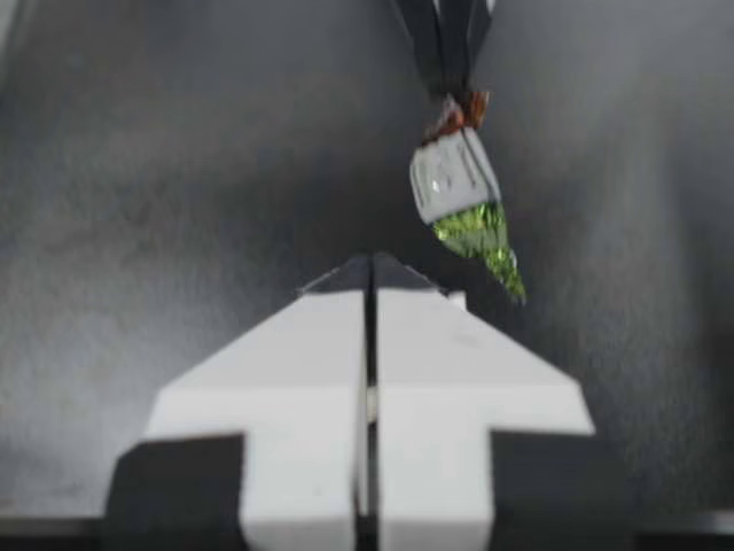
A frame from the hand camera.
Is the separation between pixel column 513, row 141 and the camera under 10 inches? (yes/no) no
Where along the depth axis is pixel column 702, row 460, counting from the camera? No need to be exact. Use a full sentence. The distance from the camera to pixel column 702, row 460 is 14 inches.
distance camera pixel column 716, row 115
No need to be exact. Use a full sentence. The distance between the lens and pixel column 716, row 115 is 18 inches.
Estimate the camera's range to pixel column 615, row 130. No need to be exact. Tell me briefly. The scene depth at pixel column 615, row 130 is 18 inches.
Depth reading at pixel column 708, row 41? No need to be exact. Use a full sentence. From where the picture was taken, pixel column 708, row 41 is about 19 inches away.
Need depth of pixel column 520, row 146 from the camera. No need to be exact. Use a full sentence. The camera sees pixel column 520, row 146 at a depth of 18 inches.
